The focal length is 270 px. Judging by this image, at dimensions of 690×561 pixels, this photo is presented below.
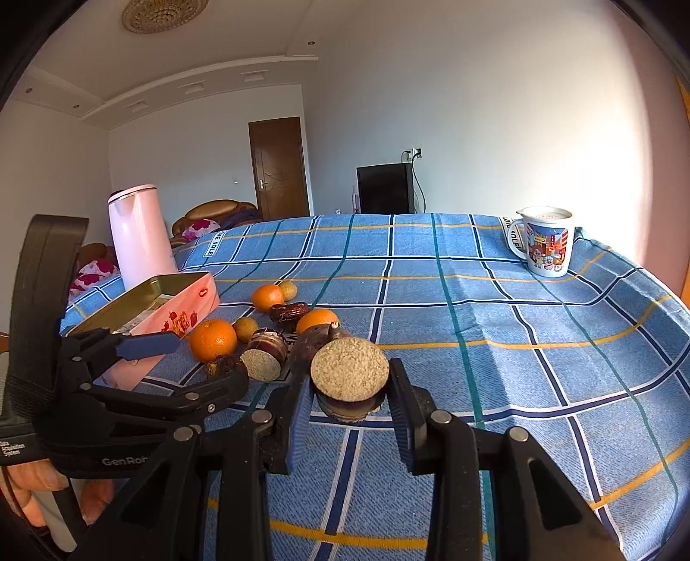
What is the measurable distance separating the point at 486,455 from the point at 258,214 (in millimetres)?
3881

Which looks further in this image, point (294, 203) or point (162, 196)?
point (294, 203)

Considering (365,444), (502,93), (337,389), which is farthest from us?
(502,93)

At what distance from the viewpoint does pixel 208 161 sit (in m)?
3.44

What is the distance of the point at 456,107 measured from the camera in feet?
3.69

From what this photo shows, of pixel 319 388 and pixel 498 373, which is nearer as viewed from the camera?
pixel 319 388

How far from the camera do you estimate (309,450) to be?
13.9 cm

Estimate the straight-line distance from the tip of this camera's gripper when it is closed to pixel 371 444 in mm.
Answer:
54

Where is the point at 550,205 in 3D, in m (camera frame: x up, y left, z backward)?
(0.403, -0.886, -0.856)

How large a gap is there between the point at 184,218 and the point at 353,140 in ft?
8.87

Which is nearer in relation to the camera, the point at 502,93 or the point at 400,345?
the point at 400,345

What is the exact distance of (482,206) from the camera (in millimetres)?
1242

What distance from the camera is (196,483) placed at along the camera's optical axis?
48mm

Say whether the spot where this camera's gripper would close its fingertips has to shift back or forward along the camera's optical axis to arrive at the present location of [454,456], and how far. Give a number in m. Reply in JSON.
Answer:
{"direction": "back", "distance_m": 0.073}

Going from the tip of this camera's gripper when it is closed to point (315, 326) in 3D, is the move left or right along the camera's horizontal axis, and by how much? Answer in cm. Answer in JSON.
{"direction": "left", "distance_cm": 2.5}

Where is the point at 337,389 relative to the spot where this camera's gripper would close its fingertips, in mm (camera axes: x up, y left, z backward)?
(1, 5, 31)

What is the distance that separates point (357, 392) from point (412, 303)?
20.9 cm

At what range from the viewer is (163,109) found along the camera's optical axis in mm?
2705

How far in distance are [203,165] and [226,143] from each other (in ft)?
1.70

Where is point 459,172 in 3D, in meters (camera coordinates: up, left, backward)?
(0.719, -0.641, -1.318)

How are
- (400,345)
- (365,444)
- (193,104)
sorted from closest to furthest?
(365,444) → (400,345) → (193,104)

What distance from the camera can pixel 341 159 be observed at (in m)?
2.82

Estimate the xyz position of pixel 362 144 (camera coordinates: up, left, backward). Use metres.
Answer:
(1.483, -0.141, -2.266)

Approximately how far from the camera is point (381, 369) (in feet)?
0.34

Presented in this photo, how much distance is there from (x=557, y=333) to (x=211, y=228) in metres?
3.77

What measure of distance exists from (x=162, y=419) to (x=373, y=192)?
2117 mm

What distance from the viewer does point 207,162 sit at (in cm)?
344.0
